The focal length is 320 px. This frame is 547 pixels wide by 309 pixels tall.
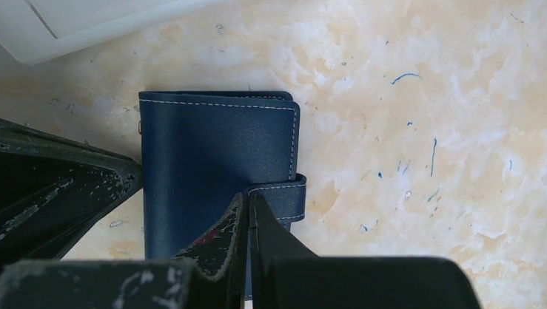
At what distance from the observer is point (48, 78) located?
0.444ft

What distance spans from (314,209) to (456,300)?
0.511 ft

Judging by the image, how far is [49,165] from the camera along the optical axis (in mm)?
105

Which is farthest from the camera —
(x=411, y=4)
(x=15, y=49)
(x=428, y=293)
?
(x=411, y=4)

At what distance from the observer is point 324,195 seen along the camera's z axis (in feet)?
0.614

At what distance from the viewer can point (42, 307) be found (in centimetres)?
3.0

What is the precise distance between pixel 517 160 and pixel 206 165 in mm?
215

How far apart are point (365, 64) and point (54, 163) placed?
15.5 cm

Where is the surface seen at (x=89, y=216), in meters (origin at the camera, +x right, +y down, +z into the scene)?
(-0.074, 0.025, 0.124)

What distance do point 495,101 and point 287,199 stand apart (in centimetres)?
15.7

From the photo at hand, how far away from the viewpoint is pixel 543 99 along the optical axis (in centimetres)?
22.4

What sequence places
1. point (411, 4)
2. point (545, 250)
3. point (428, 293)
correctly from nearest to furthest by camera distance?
point (428, 293), point (411, 4), point (545, 250)

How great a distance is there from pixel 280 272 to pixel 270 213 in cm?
8.2

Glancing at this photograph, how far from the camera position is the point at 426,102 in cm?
19.6

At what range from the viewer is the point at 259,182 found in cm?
15.6

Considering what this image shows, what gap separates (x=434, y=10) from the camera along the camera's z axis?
0.611 ft

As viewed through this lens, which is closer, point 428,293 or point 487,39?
point 428,293

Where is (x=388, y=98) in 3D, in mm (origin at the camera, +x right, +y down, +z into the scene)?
(66, -32, 188)

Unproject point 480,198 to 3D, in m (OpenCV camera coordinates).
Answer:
(0.142, 0.030, 0.224)

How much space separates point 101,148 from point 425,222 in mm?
199

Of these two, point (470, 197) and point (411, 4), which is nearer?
point (411, 4)

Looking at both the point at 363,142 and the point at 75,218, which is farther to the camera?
the point at 363,142

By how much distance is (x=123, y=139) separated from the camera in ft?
0.489
